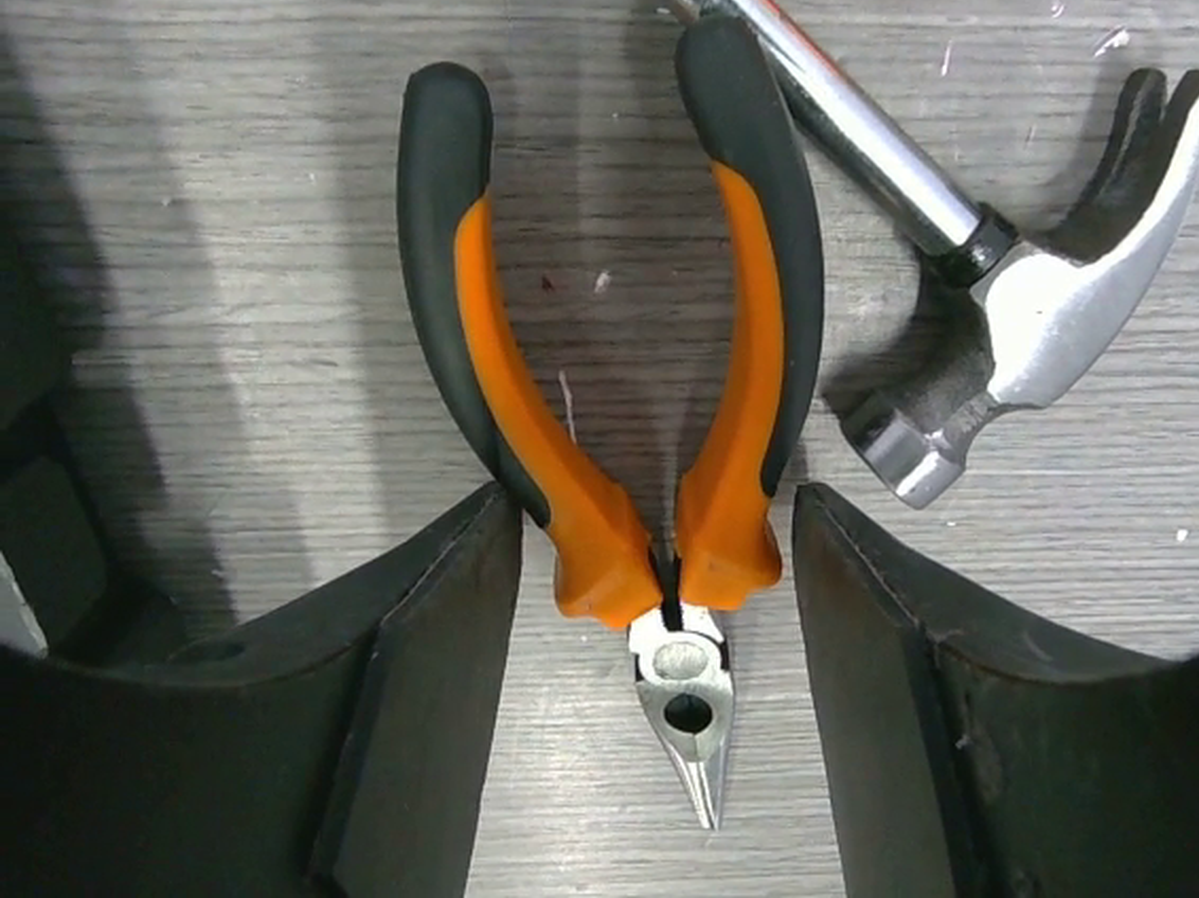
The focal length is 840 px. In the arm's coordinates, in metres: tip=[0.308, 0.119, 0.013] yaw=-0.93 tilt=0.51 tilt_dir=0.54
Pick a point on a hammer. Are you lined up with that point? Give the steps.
Hammer: at (1051, 303)
Spot straight below the gripper: (654, 498)
Offset right in the image ~ 0.059 m
Offset up in the image ~ 0.039 m
Image right, in the arm's axes = (cos(yaw), sin(yaw)) = (cos(-0.93), sin(-0.93)) = (0.598, -0.802)
Image up, in the arm's axes = (-sin(yaw), cos(yaw)) = (0.802, 0.598)
Move = offset right * image right + offset up * image up = 0.059 * (0.598, -0.802) + 0.039 * (0.802, 0.598) = (0.067, -0.024) m
Goal = tip + move = (0.308, 0.119) + (0.067, -0.024) = (0.375, 0.095) m
Length of the move = sqrt(0.067**2 + (-0.024)**2) = 0.071 m
Lined up (within 0.02 m)? 0.071 >= 0.02, so no
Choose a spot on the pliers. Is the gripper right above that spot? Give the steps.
Pliers: at (727, 558)
Spot straight below the gripper: (654, 498)
Offset right in the image ~ 0.011 m
Offset up in the image ~ -0.002 m
Image right, in the arm's axes = (cos(yaw), sin(yaw)) = (cos(-0.93), sin(-0.93)) = (0.598, -0.802)
Image up, in the arm's axes = (-sin(yaw), cos(yaw)) = (0.802, 0.598)
Move = offset right * image right + offset up * image up = 0.011 * (0.598, -0.802) + (-0.002) * (0.802, 0.598) = (0.005, -0.010) m
Goal = tip + move = (0.308, 0.119) + (0.005, -0.010) = (0.313, 0.109) m
Length of the move = sqrt(0.005**2 + (-0.010)**2) = 0.011 m
Lined up (within 0.02 m)? 0.011 < 0.02, so yes
